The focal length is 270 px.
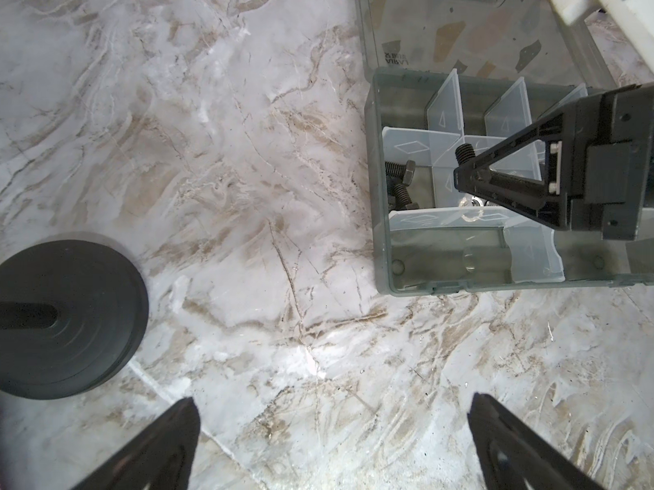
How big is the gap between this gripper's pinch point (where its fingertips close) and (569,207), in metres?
0.16

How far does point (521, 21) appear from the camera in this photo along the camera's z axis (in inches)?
14.42

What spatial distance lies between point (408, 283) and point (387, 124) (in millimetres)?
163

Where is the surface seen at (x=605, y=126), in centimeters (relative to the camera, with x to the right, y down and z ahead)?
(13.4, -5.3, 13.0)

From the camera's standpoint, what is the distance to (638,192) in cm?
12.1

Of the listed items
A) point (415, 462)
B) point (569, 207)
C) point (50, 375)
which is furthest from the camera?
point (415, 462)

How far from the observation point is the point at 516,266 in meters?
0.27

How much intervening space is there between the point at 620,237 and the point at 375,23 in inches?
12.82

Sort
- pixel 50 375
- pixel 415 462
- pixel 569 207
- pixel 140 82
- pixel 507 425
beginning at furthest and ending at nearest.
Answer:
pixel 140 82
pixel 415 462
pixel 50 375
pixel 569 207
pixel 507 425

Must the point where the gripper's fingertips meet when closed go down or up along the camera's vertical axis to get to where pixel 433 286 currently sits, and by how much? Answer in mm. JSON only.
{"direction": "up", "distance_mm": 21}

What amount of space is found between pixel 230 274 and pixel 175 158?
116mm

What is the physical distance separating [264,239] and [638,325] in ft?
1.37

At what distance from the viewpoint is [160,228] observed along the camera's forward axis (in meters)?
0.25

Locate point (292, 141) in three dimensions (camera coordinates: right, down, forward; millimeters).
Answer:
(-35, -98, 284)

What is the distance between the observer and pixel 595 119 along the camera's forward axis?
0.13 m

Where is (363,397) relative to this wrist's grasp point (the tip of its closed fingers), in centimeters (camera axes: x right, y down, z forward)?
(3.0, 7.4, 14.7)

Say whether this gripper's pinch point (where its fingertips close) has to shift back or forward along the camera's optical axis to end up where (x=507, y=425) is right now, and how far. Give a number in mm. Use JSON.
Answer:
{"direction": "back", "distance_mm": 20}

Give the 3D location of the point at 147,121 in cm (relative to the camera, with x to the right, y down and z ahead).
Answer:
(-16.9, -10.8, 26.9)

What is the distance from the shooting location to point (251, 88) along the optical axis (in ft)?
0.95

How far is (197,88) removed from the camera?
283mm

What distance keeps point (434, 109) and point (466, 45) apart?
12.9cm

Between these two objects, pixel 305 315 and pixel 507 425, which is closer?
pixel 507 425

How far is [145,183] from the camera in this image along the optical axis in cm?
25.7

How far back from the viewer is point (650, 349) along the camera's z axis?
0.944 feet

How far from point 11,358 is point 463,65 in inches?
19.64

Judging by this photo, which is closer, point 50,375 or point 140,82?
point 50,375

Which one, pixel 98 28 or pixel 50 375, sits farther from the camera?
pixel 98 28
